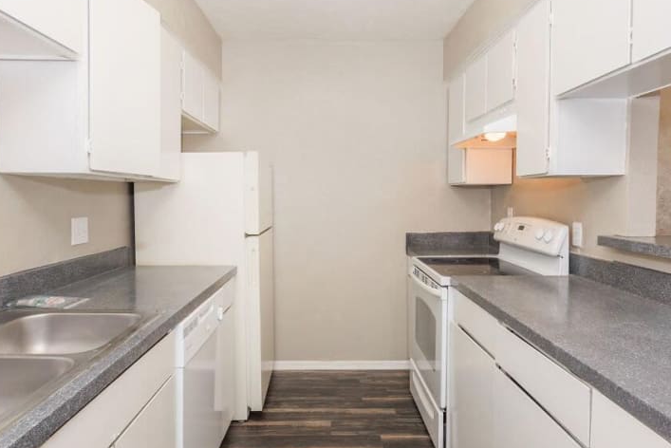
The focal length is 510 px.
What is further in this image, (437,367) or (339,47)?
(339,47)

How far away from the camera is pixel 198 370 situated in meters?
2.06

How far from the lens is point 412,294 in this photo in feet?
10.7

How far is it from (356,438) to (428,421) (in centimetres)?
40

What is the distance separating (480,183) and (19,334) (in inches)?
106

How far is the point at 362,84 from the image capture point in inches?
150

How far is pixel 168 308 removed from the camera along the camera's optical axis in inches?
69.9

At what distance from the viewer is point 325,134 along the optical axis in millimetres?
3811

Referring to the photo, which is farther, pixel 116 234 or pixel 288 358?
pixel 288 358

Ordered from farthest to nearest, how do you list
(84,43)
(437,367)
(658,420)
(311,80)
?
(311,80) → (437,367) → (84,43) → (658,420)

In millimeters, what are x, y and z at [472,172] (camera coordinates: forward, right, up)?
(3383, 898, 338)

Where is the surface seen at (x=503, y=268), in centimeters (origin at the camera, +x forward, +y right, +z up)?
(269, 88, -23)

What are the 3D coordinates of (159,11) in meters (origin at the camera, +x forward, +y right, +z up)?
(2.54, -0.85, 1.03)

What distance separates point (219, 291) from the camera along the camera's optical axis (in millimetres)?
2512

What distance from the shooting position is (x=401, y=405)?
3.14m

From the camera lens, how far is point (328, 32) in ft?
12.0

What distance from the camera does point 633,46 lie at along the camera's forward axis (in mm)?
1511

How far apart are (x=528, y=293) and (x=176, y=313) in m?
1.28

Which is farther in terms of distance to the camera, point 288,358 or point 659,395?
point 288,358

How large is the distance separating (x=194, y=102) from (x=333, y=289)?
5.41ft

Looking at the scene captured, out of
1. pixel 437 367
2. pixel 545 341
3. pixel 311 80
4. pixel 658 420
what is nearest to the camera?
pixel 658 420

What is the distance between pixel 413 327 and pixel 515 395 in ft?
5.52

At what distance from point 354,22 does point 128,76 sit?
1.91 meters
